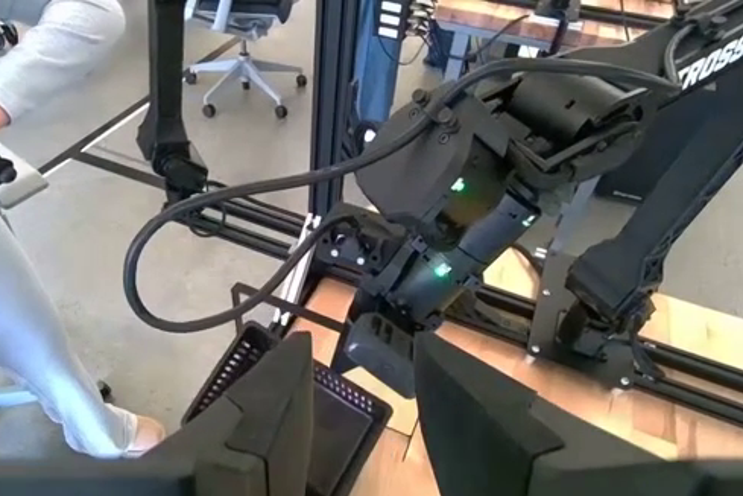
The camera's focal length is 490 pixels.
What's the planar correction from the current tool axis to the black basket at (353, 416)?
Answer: right 0.9 inches, down 9.4 inches
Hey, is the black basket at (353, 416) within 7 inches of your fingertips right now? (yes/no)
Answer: no
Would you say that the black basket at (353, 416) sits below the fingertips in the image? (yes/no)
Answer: yes
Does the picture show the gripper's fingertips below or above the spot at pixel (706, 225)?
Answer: below
